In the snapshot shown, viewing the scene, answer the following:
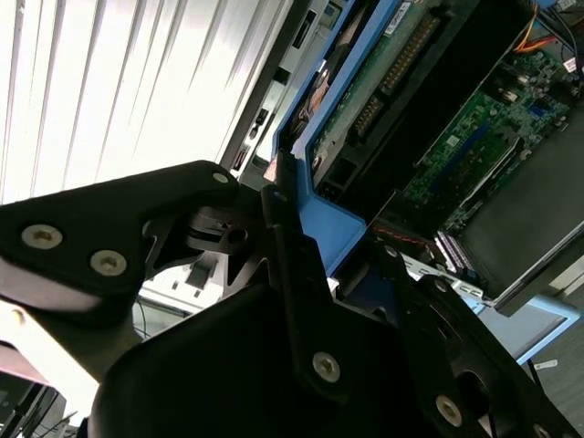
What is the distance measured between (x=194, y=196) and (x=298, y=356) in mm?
52

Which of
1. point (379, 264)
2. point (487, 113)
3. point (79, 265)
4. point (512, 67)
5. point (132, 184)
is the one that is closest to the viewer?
point (79, 265)

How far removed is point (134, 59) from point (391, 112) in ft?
1.33

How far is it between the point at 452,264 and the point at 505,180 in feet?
0.48

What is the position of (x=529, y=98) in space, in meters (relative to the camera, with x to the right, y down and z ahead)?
(0.284, -0.141, 0.425)

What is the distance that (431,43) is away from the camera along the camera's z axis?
10.5 cm

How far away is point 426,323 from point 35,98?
0.53 metres

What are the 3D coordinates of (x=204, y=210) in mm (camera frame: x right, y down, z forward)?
(-24, -2, 103)

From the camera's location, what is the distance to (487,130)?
1.406 feet

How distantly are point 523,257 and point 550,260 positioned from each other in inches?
1.99

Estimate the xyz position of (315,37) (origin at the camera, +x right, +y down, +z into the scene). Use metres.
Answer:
(0.018, -0.132, 0.265)

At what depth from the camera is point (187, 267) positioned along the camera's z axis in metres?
0.59

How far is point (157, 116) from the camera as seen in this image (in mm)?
456

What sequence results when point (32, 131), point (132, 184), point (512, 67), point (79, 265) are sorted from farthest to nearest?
1. point (32, 131)
2. point (512, 67)
3. point (132, 184)
4. point (79, 265)

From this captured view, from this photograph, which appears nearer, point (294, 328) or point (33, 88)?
point (294, 328)

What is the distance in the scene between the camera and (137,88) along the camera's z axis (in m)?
0.44

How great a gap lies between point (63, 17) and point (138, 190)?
1.424 feet

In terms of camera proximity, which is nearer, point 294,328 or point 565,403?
point 294,328

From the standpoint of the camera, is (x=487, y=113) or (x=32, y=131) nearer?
(x=487, y=113)

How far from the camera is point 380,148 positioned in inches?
4.69

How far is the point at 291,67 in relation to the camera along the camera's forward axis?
0.27m

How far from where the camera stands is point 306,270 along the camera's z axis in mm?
86

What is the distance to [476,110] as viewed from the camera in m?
0.43
